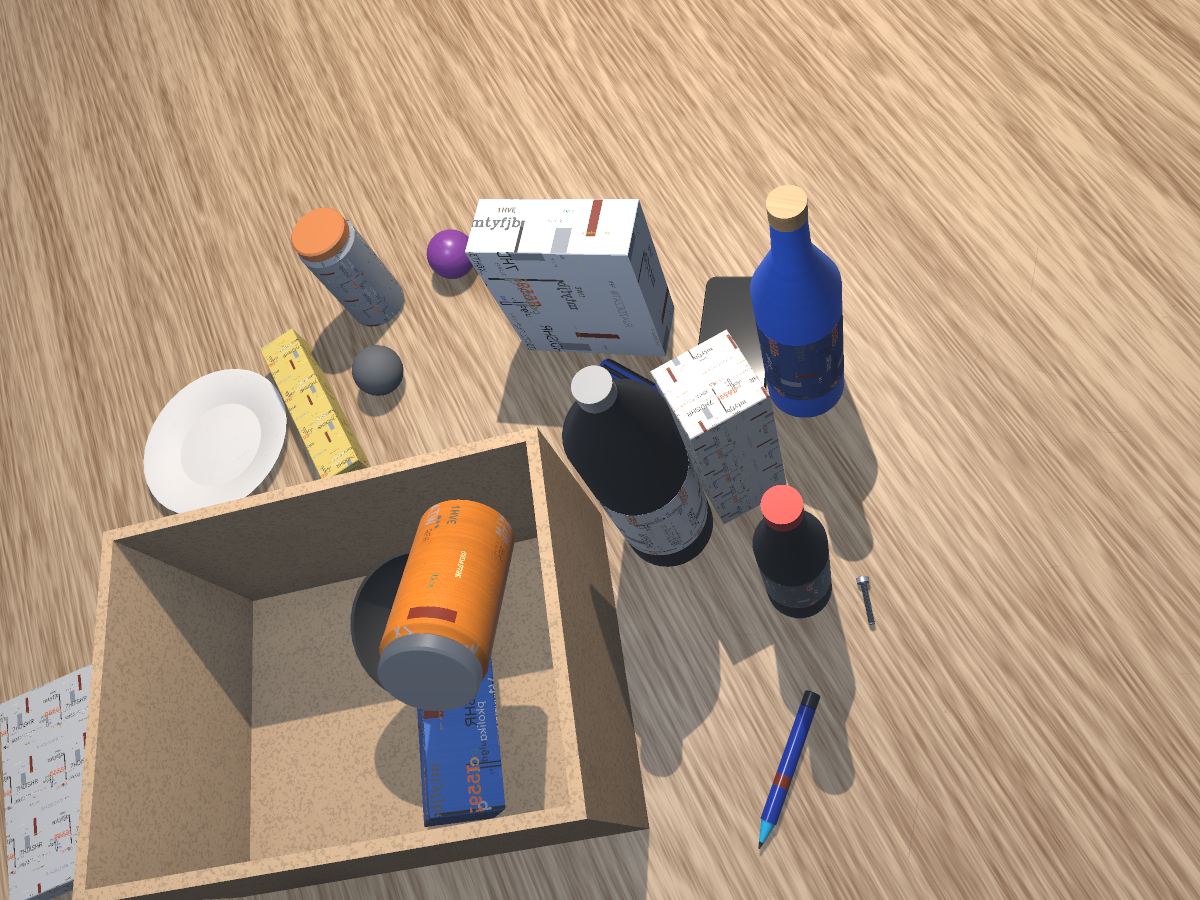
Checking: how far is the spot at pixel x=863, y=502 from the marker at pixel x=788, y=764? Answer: Approx. 25.3 cm.
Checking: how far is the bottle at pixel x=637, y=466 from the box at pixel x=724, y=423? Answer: Approx. 8.3 cm.
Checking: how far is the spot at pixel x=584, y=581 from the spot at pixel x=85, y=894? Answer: Approx. 44.2 cm.
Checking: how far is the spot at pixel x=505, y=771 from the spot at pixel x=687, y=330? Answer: Approx. 48.5 cm.
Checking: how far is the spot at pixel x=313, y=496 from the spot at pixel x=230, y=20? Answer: Approx. 96.3 cm.
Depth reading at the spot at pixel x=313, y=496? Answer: Approx. 80.9 cm.
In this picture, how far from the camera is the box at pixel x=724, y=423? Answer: Approx. 74.9 cm.
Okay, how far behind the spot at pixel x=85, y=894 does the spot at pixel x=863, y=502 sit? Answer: Approx. 19.7 cm.
